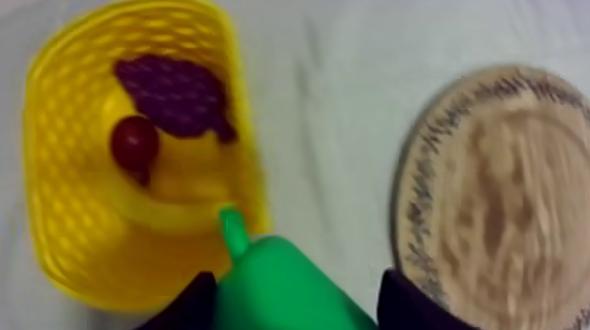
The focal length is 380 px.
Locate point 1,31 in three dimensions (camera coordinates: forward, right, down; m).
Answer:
(0.383, -0.412, -0.191)

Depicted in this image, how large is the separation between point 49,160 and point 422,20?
404mm

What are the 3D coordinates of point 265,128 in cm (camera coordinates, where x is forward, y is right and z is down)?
(36.9, -2.9, -3.6)

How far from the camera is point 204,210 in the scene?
0.333 meters

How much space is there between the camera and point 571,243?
1.052ft

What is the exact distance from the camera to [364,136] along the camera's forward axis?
0.367 m

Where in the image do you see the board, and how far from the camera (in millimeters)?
(507, 204), 333 millimeters

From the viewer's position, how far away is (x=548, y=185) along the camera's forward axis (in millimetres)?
332

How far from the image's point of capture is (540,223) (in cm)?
32.8

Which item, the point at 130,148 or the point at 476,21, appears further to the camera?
the point at 476,21

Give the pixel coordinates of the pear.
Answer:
(278, 289)

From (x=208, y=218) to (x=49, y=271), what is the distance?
0.489 feet

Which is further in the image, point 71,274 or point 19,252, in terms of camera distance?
point 19,252

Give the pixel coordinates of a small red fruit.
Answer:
(134, 142)

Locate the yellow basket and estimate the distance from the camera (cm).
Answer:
(60, 233), 27.0 cm

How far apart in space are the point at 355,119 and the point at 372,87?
0.039 meters

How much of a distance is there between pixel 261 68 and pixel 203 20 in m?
0.095

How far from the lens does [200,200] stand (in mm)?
336

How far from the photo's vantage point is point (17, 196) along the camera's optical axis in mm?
366

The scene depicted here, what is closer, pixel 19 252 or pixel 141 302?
pixel 141 302

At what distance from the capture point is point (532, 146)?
0.339 metres
